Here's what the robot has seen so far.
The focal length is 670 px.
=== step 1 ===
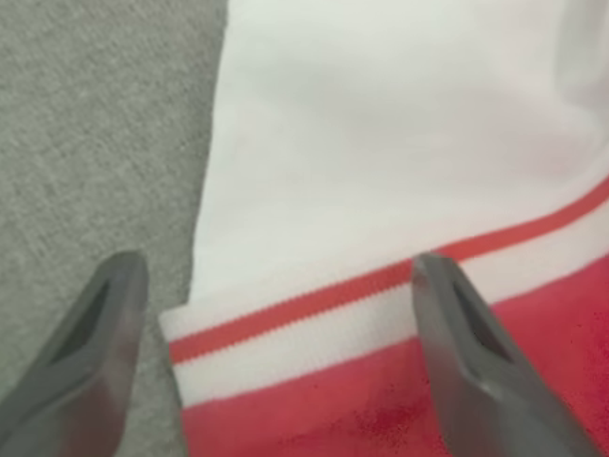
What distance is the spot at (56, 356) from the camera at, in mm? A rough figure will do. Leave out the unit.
81
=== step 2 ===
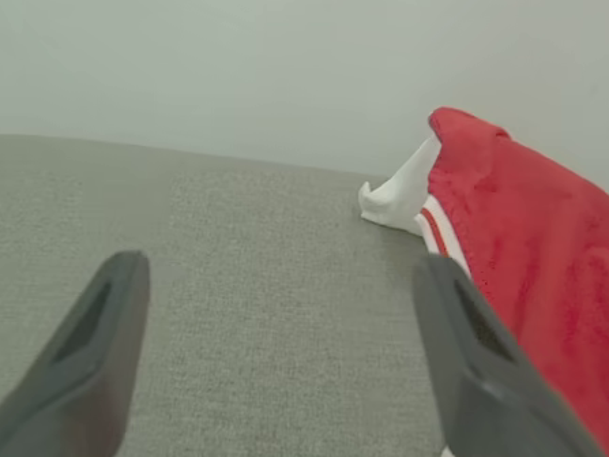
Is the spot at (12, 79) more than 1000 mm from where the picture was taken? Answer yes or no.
No
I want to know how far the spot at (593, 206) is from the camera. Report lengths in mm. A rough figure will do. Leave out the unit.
311
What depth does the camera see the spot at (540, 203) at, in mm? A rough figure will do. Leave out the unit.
318
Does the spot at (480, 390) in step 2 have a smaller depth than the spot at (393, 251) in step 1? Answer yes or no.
Yes
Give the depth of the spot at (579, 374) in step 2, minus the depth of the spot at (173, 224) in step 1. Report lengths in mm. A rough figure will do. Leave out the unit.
147
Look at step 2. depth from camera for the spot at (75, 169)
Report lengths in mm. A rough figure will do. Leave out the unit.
414
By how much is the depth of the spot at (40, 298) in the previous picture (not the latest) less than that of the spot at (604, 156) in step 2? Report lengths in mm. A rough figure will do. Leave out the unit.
545
